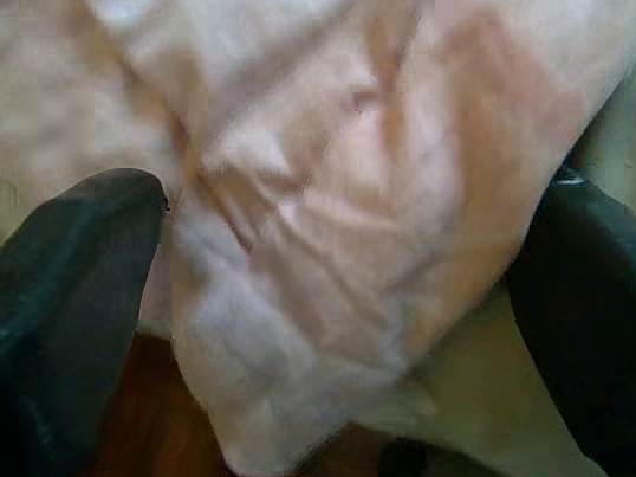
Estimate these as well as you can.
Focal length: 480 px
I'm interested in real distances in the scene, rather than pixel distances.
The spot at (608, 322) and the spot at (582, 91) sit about 34 millimetres from each other.
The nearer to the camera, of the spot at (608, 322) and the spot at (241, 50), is the spot at (608, 322).
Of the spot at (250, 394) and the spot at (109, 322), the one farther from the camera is the spot at (250, 394).
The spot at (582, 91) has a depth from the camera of 71 millimetres.
